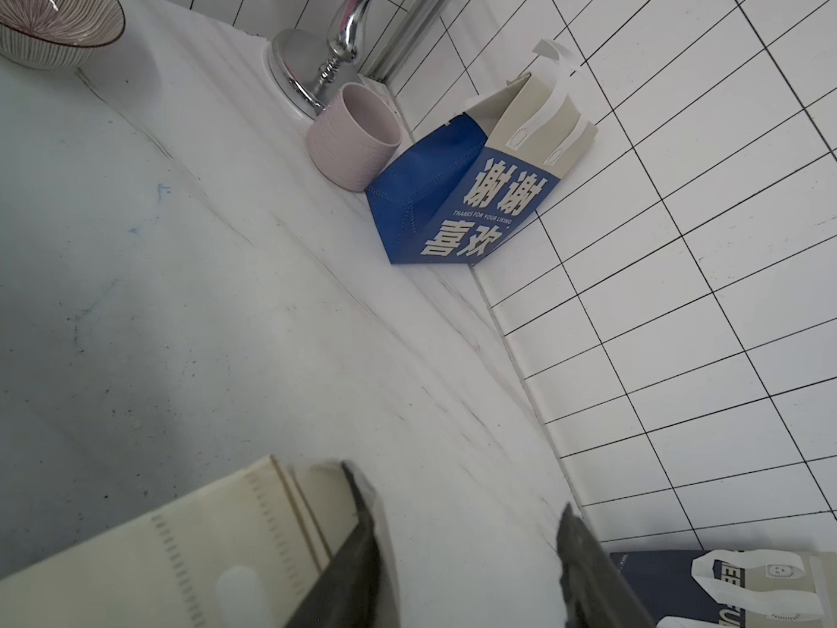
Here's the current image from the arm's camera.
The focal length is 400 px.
Question: to get to the takeout bag near [477, 174], which way does the gripper go and how far on each axis
Answer in cm. Reply in plain English.
Answer: For the tool tip to get to the takeout bag near [477, 174], move it 0.3 cm to the right, 1.4 cm up and 42.5 cm forward.

